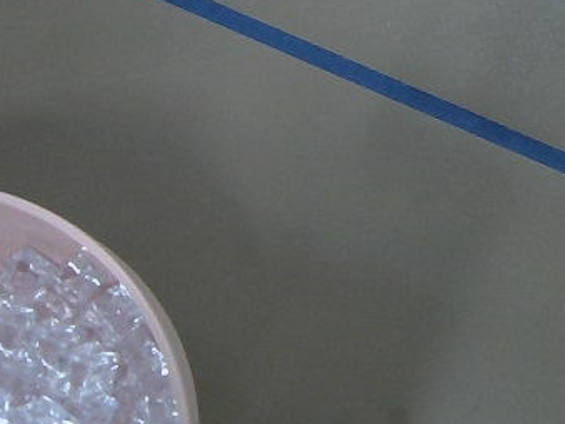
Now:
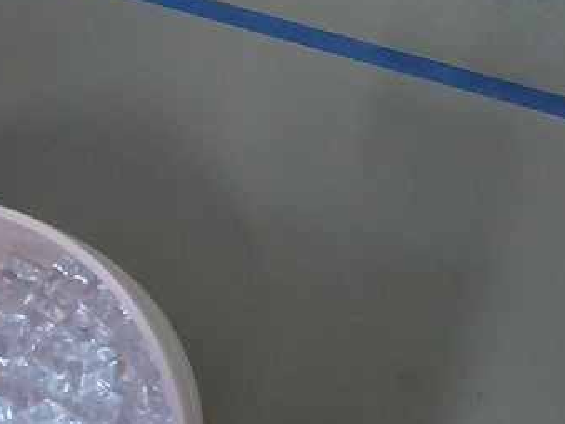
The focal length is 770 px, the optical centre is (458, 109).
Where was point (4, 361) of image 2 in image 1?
[7, 352]
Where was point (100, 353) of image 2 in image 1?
[103, 356]
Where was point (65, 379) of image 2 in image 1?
[66, 378]
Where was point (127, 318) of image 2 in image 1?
[136, 324]
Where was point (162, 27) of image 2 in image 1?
[200, 39]
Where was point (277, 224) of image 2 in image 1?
[288, 247]
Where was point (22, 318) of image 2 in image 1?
[30, 311]
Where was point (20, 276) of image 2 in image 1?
[32, 269]
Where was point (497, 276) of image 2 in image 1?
[496, 326]
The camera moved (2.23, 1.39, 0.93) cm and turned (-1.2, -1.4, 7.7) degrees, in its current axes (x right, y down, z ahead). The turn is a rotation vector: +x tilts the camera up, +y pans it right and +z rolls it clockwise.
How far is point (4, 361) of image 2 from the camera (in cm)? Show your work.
In image 1: (7, 352)
Lens distortion: small
Without the rotation = (7, 352) rotated by (1.2, 1.4, -7.7) degrees = (70, 387)
Disparity in x = 70 - 4 = 66 px
Pixels from centre = 70 - 458 = -388 px
Depth = (focal length · move right - pixels from centre · move ahead) / disparity = (770 · 2.23 - (-388) · 0.93) / 66 = (1717.1 - (-360.84)) / 66 = 2077.94 / 66 = 31.5 cm
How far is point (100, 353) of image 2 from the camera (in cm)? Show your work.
In image 1: (103, 356)
Lens distortion: small
Without the rotation = (103, 356) rotated by (1.2, 1.4, -7.7) degrees = (162, 379)
Disparity in x = 162 - 100 = 62 px
Pixels from centre = 162 - 458 = -296 px
Depth = (focal length · move right - pixels from centre · move ahead) / disparity = (770 · 2.23 - (-296) · 0.93) / 62 = (1717.1 - (-275.28)) / 62 = 1992.38 / 62 = 32.1 cm
